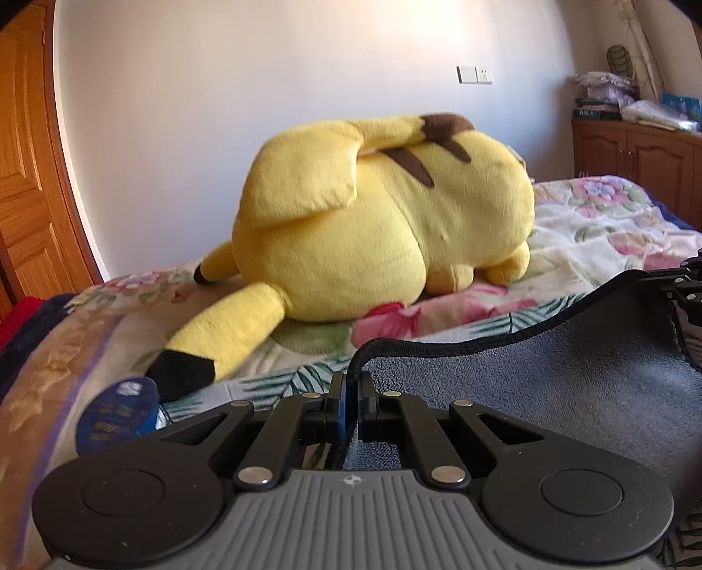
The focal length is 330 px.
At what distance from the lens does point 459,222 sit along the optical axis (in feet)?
1.110

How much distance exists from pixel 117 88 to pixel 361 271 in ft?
4.813

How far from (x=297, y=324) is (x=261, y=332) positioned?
0.054 metres

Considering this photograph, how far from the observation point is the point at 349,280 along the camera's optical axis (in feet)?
1.031

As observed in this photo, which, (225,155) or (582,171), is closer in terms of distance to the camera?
(225,155)

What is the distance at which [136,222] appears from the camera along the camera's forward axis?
3.909 feet

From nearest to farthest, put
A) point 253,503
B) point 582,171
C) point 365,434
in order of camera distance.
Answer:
point 253,503, point 365,434, point 582,171

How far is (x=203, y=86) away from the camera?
3.228 feet

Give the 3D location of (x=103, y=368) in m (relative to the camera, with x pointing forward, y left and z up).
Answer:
(0.301, 0.300, -0.077)

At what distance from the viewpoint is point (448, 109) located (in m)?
1.166

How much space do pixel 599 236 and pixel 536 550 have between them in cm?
57.6

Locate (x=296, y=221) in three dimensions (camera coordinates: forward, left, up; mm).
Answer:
(291, 52, 76)

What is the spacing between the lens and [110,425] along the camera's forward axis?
0.138 m

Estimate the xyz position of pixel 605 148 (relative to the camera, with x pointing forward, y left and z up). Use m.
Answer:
(1.046, -1.167, 0.719)

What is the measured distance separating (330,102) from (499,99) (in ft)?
2.476

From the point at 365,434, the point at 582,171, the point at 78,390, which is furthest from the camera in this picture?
the point at 582,171

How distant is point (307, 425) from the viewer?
93 millimetres

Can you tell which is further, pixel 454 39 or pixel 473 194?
pixel 454 39

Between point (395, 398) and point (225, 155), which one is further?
point (225, 155)

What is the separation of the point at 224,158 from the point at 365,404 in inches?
52.01

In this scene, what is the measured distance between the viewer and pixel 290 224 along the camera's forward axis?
29.2 centimetres

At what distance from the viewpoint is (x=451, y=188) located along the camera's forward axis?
0.332 m

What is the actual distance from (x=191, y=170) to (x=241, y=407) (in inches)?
53.50
